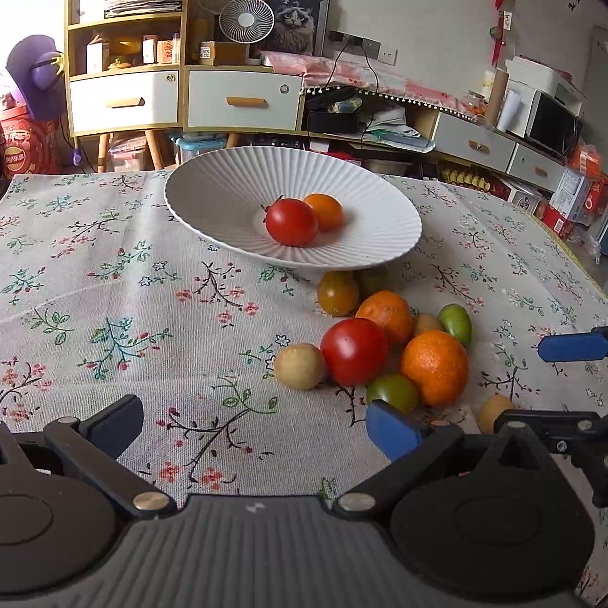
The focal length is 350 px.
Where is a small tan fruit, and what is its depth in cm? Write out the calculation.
Pixel: (300, 364)
Endpoints: (274, 372), (325, 362)
Apparent size = √((325 − 274)² + (372 − 362)²) = 52 px
Actual size ≈ 2.7 cm
Distance from the camera = focal length × actual size / apparent size = 350 × 2.7 / 52 = 18.2 cm
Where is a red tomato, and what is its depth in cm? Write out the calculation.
Pixel: (354, 347)
Endpoints: (325, 362), (387, 340)
Apparent size = √((387 − 325)² + (362 − 340)²) = 66 px
Actual size ≈ 3.5 cm
Distance from the camera = focal length × actual size / apparent size = 350 × 3.5 / 66 = 18.6 cm
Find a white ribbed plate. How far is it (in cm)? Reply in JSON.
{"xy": [214, 193], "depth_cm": 28.7}
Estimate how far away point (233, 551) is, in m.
0.04
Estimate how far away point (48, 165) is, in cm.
104.3
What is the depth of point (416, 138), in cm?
105.9
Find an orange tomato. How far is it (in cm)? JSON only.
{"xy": [329, 212], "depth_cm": 27.5}
